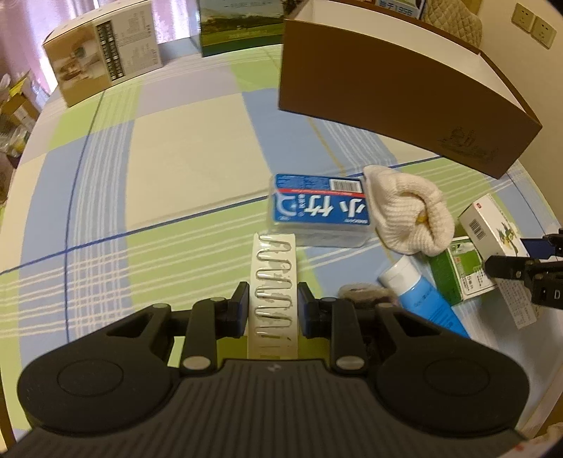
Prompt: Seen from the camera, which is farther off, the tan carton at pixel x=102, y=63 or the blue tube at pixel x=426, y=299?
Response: the tan carton

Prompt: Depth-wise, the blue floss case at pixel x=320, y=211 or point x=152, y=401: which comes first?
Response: point x=152, y=401

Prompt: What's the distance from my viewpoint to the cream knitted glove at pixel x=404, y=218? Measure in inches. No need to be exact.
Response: 7 in

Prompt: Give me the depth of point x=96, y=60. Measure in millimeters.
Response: 276 mm

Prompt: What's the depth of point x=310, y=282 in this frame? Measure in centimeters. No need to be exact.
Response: 20 cm

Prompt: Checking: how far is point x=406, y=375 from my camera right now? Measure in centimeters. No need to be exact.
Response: 5 cm

